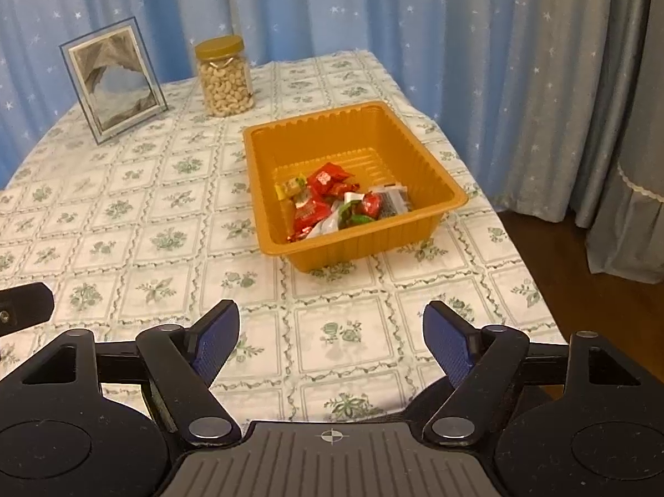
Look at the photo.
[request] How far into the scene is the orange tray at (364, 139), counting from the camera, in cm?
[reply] Around 61.9cm.
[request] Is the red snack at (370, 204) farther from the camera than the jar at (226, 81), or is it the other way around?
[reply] That's the jar.
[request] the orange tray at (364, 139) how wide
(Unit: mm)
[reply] I'd estimate 216mm.
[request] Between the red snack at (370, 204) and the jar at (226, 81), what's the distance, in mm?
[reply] ~419mm
